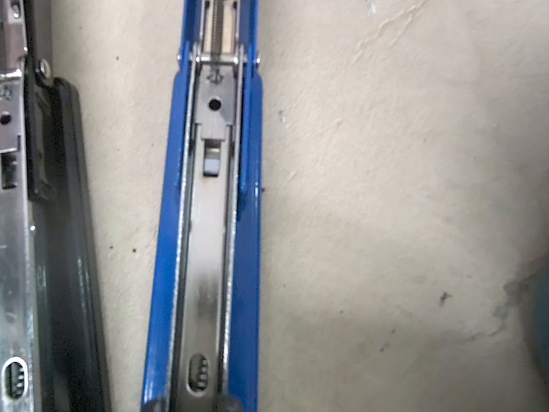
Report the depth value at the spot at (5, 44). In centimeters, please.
about 12.1 centimeters

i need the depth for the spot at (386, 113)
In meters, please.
about 0.159 meters

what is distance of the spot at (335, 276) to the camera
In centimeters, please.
about 14.7 centimeters

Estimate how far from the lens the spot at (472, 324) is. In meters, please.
about 0.150 meters

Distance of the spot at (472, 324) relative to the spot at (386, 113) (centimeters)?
about 6.9 centimeters

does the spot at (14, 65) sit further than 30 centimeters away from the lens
no

